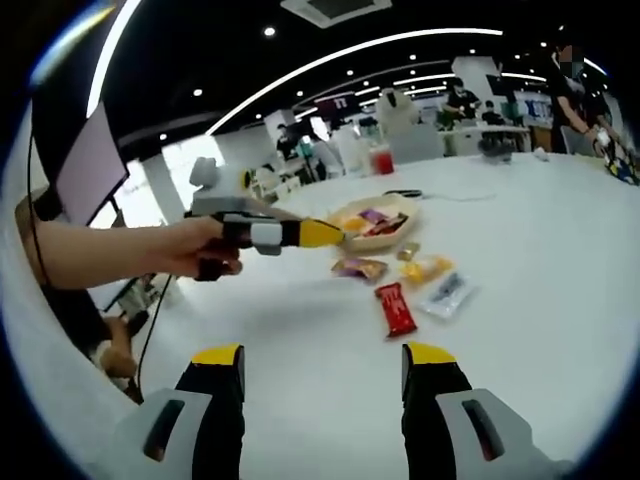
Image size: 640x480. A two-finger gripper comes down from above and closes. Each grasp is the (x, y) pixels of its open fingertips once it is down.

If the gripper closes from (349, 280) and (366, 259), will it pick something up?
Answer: Yes

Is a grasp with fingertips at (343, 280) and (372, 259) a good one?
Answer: Yes

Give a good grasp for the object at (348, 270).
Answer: [[359, 288], [375, 258]]

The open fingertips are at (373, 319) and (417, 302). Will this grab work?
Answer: Yes

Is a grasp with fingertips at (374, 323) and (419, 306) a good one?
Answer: Yes

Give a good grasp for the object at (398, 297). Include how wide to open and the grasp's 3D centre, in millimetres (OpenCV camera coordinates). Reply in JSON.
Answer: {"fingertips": [[376, 314], [414, 302]], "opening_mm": 47, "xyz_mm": [83, 71, 232]}

